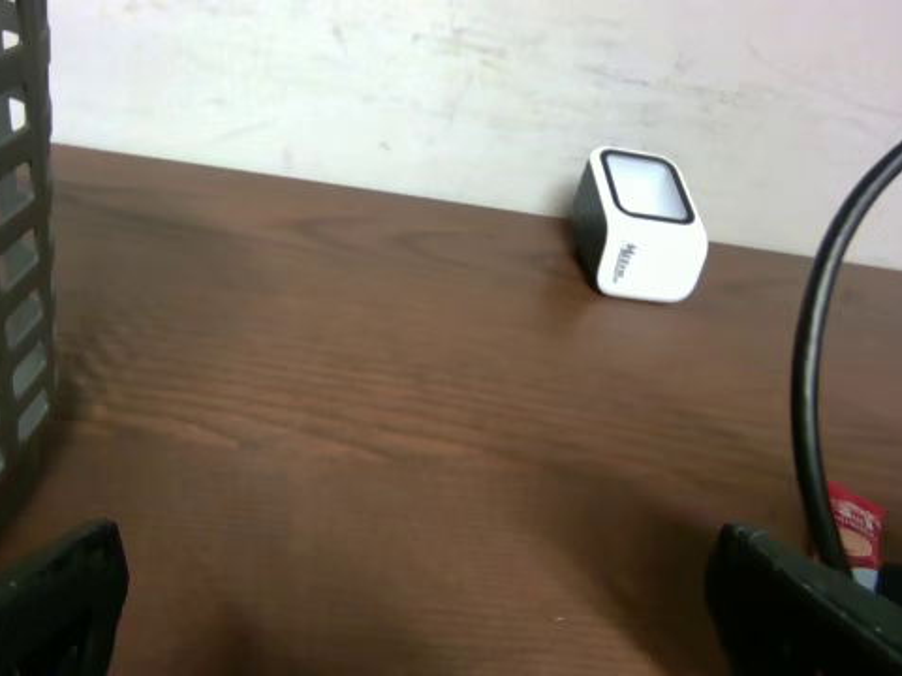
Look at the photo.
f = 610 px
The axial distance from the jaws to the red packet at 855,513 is 19.2 centimetres.
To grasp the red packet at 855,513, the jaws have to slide right.
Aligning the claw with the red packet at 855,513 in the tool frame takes 25.0 centimetres to the right and 16.6 centimetres down.
